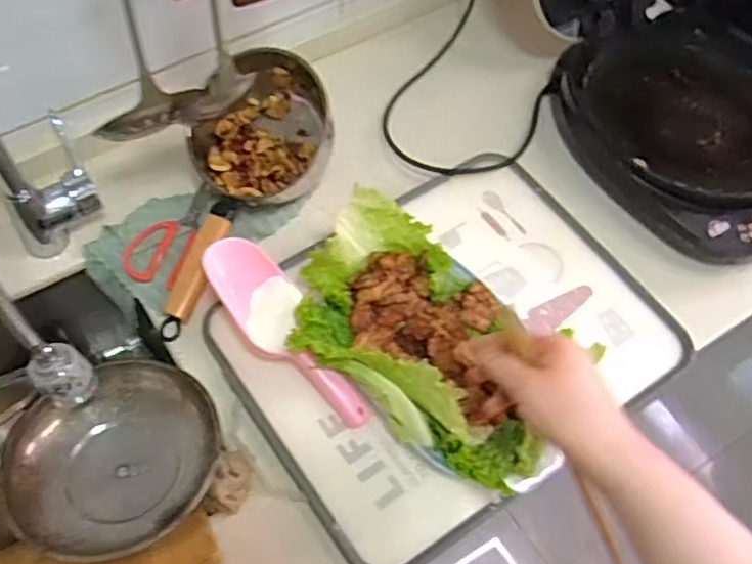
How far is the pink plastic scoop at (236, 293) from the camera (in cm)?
68.0
